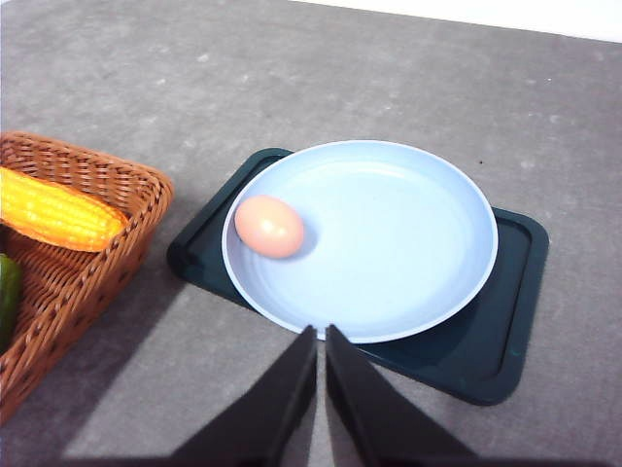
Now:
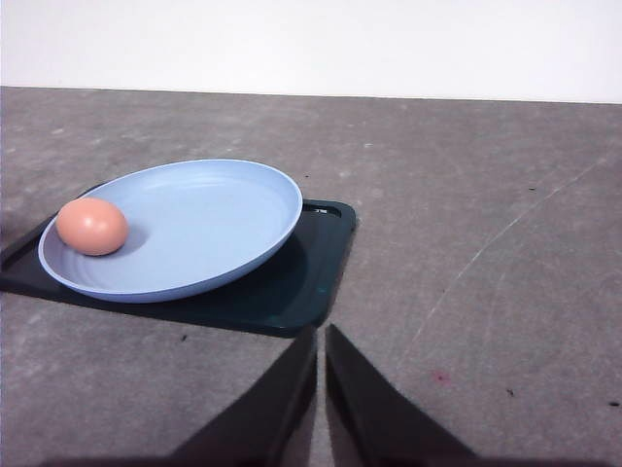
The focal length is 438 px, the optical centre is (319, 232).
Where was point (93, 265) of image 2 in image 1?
[268, 266]
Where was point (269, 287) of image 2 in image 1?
[452, 332]
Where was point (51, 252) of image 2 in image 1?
[233, 254]
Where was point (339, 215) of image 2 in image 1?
[530, 239]
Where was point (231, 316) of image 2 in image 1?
[417, 369]
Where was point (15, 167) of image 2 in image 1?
[169, 108]
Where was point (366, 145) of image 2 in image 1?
[553, 118]
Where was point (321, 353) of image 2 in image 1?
[516, 439]
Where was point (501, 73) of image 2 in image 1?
out of view
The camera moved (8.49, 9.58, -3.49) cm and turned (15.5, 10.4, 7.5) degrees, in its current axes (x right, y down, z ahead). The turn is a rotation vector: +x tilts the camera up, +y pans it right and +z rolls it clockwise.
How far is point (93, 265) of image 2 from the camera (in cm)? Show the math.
In image 1: (268, 266)
Lens distortion: small
With the camera's turn undone = (268, 266) rotated by (-15.5, -10.4, -7.5) degrees = (192, 408)
Parallax in y = 408 - 265 = 143 px
Pixels from centre = 408 - 232 = 176 px
Depth = (focal length * move down - pixels from centre * move ahead) / parallax = (438 * 9.58 - 176 * (-3.49)) / 143 = (4196.04 - (-614.24)) / 143 = 4810.28 / 143 = 33.6 cm
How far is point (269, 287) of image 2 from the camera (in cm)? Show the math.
In image 1: (452, 332)
Lens distortion: small
With the camera's turn undone = (452, 332) rotated by (-15.5, -10.4, -7.5) degrees = (398, 446)
Parallax in y = 446 - 287 = 159 px
Pixels from centre = 446 - 232 = 214 px
Depth = (focal length * move down - pixels from centre * move ahead) / parallax = (438 * 9.58 - 214 * (-3.49)) / 159 = (4196.04 - (-746.86)) / 159 = 4942.9 / 159 = 31.1 cm
